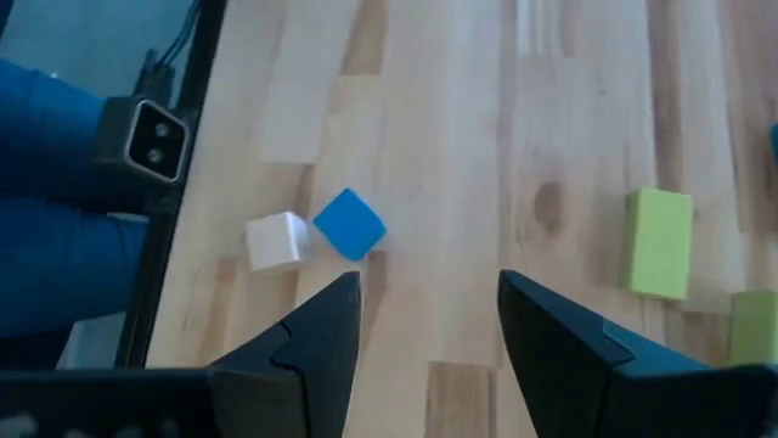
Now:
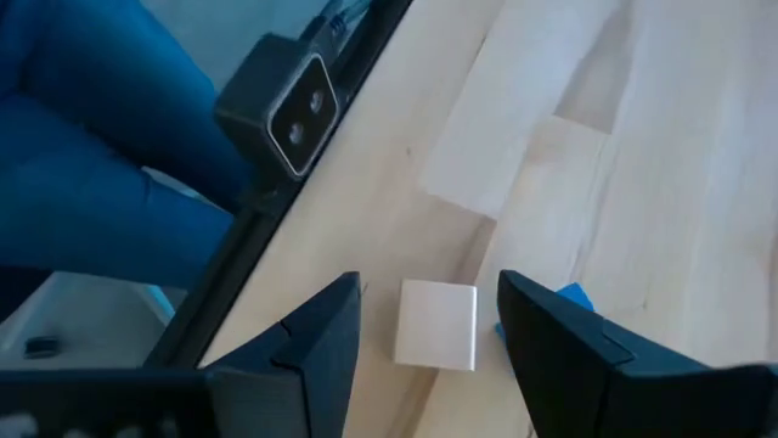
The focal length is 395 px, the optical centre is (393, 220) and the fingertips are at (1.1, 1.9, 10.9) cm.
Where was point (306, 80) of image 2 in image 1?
[144, 120]
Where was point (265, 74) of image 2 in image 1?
[115, 127]
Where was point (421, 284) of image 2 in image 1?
[257, 220]
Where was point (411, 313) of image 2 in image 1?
[255, 239]
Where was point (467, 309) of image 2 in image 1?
[286, 226]
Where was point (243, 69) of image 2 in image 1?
[100, 125]
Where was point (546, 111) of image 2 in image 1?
[335, 74]
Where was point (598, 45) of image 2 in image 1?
[362, 16]
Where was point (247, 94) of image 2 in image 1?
[109, 143]
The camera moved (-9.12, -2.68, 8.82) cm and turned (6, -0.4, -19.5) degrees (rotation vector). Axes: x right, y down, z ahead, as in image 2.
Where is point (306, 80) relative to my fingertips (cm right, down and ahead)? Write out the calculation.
Match in image 1: (144, 120)
Lens distortion: small
Without the rotation = (144, 120) rotated by (-6, 0.4, 19.5) degrees = (194, 89)
Shift in x = 194 - 306 = -112 px
Pixels from centre = 194 - 393 = -199 px
Depth = (focal length × move right - pixels from centre × move ahead) / shift = (395 × (-9.12) - (-199) × 8.82) / (-112) = (-3602.4 - (-1755.18)) / (-112) = -1847.22 / (-112) = 16.5 cm
Right of the camera = (x - centre x) × depth / focal length = (306 - 393) × 16.5 / 395 = -3.6 cm
Down from the camera = (y - centre y) × depth / focal length = (80 - 220) × 16.5 / 395 = -5.8 cm
Offset = (right, down, depth) - fingertips = (-3.6, -5.8, 16.5) - (1.1, 1.9, 10.9) = (-4.7, -7.7, 5.6) cm
Would closing now pinch that exact spot? no
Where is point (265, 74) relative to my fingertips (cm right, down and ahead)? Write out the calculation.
Match in image 1: (115, 127)
Lens distortion: small
Without the rotation = (115, 127) rotated by (-6, 0.4, 19.5) degrees = (166, 86)
Shift in x = 166 - 265 = -99 px
Pixels from centre = 166 - 393 = -227 px
Depth = (focal length × move right - pixels from centre × move ahead) / shift = (395 × (-9.12) - (-227) × 8.82) / (-99) = (-3602.4 - (-2002.14)) / (-99) = -1600.26 / (-99) = 16.2 cm
Right of the camera = (x - centre x) × depth / focal length = (265 - 393) × 16.2 / 395 = -5.2 cm
Down from the camera = (y - centre y) × depth / focal length = (74 - 220) × 16.2 / 395 = -6.0 cm
Offset = (right, down, depth) - fingertips = (-5.2, -6.0, 16.2) - (1.1, 1.9, 10.9) = (-6.3, -7.9, 5.3) cm
Would closing now pinch that exact spot? no
